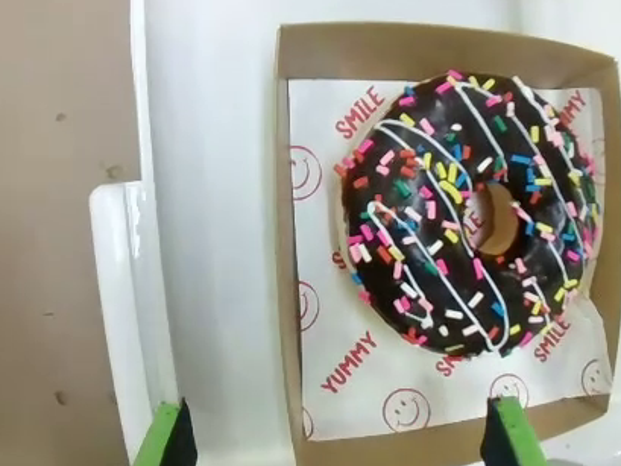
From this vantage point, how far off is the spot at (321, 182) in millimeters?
180

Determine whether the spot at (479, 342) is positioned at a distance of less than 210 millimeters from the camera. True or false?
True

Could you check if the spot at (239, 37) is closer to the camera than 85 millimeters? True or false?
False

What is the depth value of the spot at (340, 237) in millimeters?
169

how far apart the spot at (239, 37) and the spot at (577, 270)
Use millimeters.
137

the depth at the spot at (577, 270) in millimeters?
168

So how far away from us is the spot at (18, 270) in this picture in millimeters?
167

